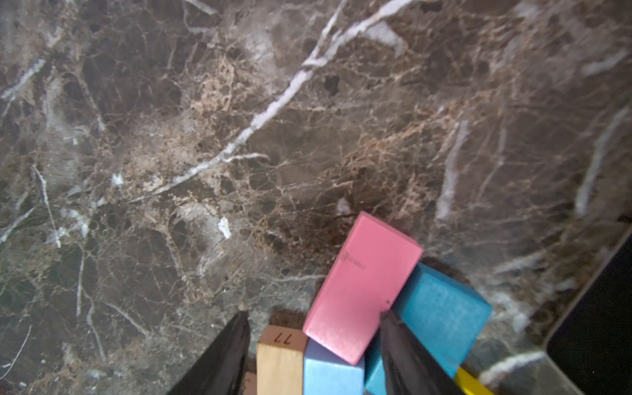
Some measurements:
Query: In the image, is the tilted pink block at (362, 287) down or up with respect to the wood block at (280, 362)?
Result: up
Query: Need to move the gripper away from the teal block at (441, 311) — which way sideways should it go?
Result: left
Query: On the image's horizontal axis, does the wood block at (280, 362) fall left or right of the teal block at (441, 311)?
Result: left
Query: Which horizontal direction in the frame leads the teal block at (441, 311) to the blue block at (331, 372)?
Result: left
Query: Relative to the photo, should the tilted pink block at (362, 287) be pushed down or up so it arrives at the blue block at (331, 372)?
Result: down
